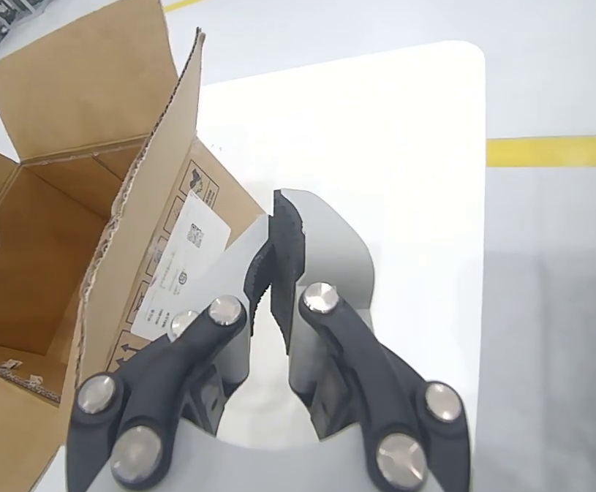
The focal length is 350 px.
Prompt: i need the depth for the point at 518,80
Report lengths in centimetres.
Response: Close to 106.2 centimetres.

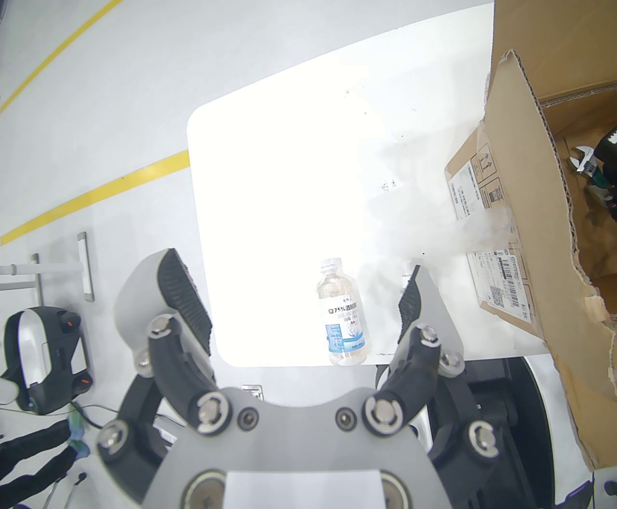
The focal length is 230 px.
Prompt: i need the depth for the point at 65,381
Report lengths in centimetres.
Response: Close to 134.6 centimetres.

